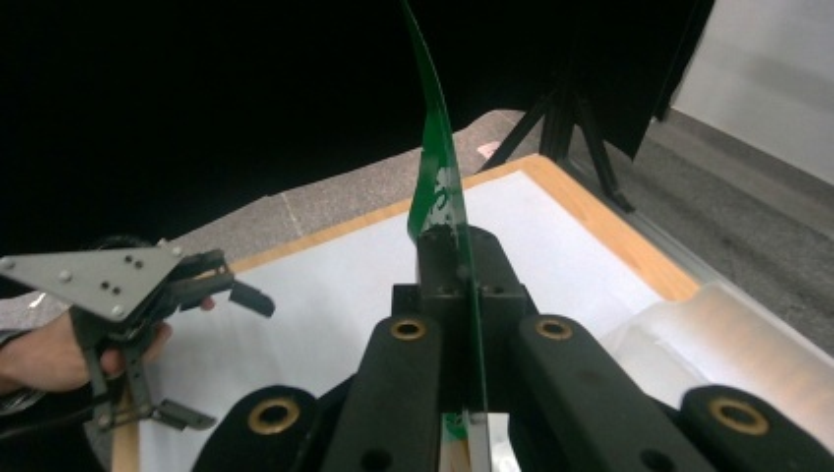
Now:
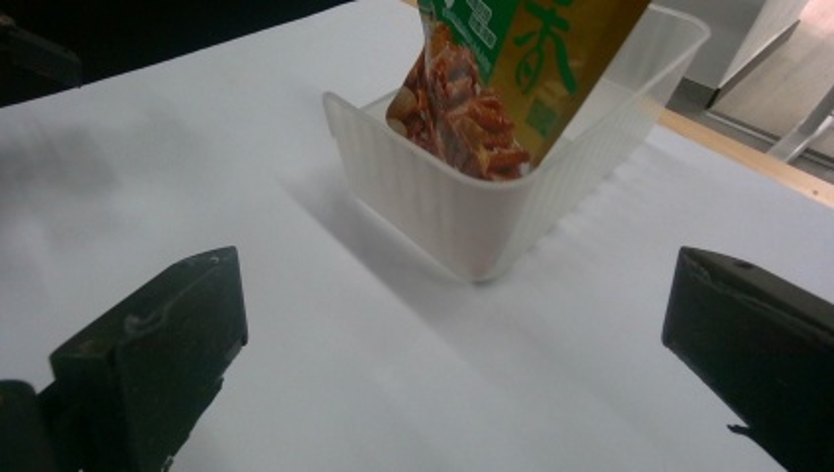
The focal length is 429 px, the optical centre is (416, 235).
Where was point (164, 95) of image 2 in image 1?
[322, 289]
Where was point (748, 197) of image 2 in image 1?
out of view
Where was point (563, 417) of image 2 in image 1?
out of view
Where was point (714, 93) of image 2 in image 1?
out of view
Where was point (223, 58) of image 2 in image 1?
[372, 247]
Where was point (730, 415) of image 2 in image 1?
out of view
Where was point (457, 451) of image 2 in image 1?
out of view
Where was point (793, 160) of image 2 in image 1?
out of view
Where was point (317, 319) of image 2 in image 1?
out of view
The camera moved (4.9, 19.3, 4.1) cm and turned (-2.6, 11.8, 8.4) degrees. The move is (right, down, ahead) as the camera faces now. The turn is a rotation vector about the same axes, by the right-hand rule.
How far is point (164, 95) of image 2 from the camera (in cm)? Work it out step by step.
Match in image 1: (322, 289)
Lens distortion: small
Without the rotation = (322, 289) rotated by (2.6, -11.8, -8.4) degrees = (233, 293)
Parallax in y = 293 - 95 = 198 px
Pixels from centre = 293 - 235 = 58 px
Depth = (focal length * move down - pixels from centre * move ahead) / parallax = (429 * 19.3 - 58 * 4.1) / 198 = (8279.7 - 237.8) / 198 = 8041.9 / 198 = 40.6 cm
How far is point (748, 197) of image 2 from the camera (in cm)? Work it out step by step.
Match in image 1: out of view, so can't triangulate
Depth by eye ≈ 30.7 cm
